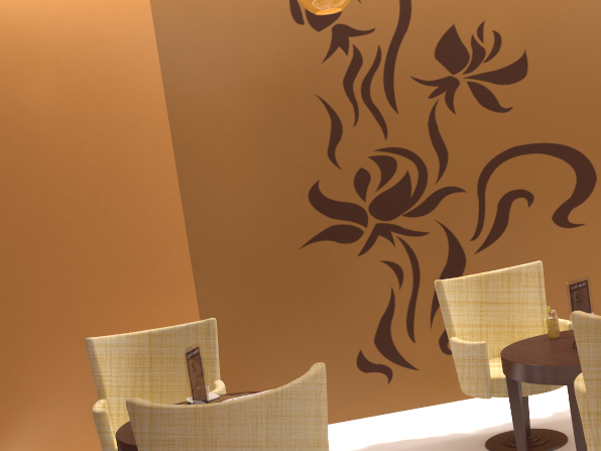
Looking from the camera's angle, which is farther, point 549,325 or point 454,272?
point 454,272

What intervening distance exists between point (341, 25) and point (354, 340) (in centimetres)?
204

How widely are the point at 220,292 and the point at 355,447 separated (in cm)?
131

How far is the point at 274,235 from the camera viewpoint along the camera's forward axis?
5.77 m

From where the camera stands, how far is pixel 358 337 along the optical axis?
5855 mm

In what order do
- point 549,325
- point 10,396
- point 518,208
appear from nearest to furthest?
point 549,325, point 10,396, point 518,208

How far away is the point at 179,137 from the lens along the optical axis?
18.6 ft

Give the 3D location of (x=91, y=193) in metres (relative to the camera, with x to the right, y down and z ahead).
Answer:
(-1.31, -0.20, 5.62)

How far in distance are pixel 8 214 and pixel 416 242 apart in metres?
2.60

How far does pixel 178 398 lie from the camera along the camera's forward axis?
509 centimetres

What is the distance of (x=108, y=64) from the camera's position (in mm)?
5616

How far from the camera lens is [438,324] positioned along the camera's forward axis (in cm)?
592

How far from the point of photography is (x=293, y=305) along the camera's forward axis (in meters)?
5.80

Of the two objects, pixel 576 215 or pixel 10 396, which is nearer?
pixel 10 396

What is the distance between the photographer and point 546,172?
5998 millimetres

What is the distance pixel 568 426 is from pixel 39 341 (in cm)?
331

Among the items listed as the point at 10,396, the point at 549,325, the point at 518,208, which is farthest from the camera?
the point at 518,208

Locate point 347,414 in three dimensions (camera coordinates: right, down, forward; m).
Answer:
(0.31, 1.25, 5.86)

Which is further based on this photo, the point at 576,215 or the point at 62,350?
the point at 576,215

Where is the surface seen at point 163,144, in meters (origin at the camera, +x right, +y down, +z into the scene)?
(-0.86, -0.51, 5.67)

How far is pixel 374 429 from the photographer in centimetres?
593

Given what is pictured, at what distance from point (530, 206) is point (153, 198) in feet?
8.18

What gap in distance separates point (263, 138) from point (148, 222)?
90 cm
